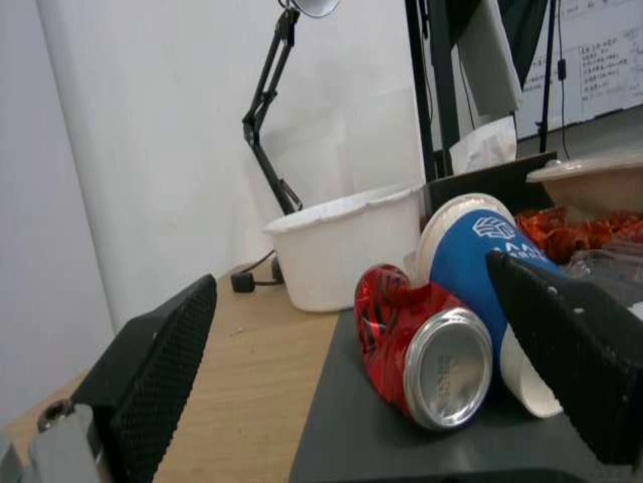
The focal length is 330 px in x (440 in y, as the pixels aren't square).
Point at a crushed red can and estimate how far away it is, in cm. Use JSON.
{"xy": [425, 344], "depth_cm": 17.3}
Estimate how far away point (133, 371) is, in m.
0.074
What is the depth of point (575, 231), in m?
0.349
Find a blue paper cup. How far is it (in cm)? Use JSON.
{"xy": [474, 225], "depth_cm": 23.1}
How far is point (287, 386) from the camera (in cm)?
27.8
